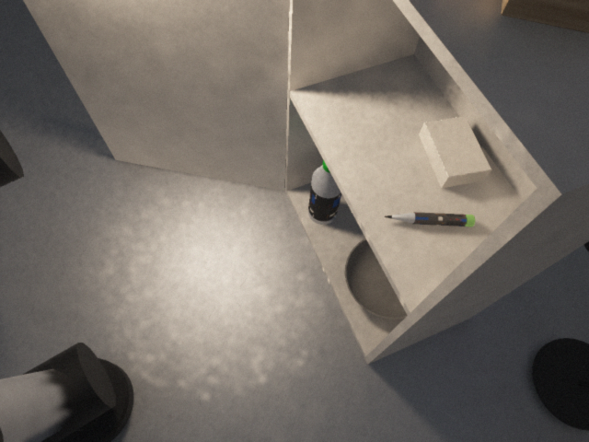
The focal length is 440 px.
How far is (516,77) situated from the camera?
289 mm

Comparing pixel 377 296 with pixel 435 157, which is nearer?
pixel 435 157

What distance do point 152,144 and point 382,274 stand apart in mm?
527

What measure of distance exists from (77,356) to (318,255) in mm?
453

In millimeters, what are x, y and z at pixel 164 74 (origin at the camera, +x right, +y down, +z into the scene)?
(-207, -233, 698)

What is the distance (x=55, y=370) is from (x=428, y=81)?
689 mm

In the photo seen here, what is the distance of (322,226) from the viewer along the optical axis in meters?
0.902

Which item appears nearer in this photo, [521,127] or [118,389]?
[521,127]

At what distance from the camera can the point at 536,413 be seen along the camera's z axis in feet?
2.511

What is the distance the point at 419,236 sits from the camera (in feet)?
1.860

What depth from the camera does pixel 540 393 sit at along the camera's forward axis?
0.768m

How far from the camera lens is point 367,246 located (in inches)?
33.78

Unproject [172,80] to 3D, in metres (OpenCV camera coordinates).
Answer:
(-0.196, -0.226, 0.707)

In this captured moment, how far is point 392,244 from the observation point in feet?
1.839

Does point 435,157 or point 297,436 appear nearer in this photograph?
point 435,157

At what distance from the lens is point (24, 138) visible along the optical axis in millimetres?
992

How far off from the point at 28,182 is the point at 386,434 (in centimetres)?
87.3
